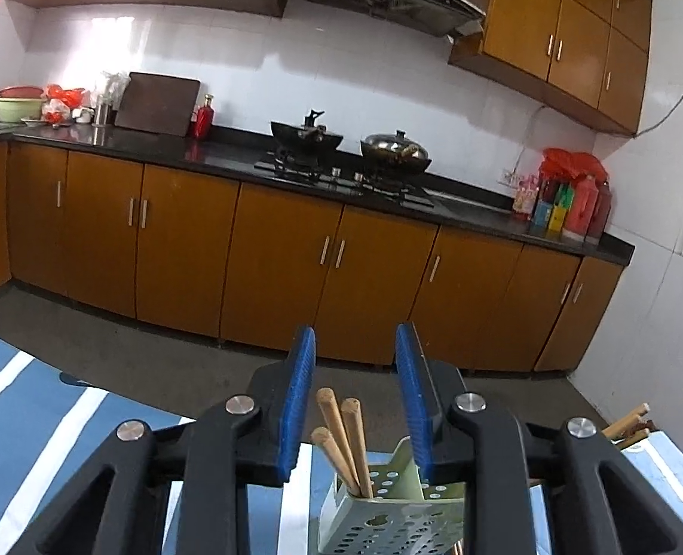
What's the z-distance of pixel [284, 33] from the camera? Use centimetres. Looks like 148.9 cm.
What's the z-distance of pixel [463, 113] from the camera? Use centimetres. Looks like 172.1 cm.
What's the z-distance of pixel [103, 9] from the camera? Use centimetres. Looks like 128.2 cm.
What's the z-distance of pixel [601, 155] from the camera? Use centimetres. Looks like 177.2 cm.
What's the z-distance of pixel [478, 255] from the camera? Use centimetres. Looks like 142.9 cm.
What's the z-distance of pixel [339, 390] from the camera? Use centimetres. Looks like 146.5 cm.
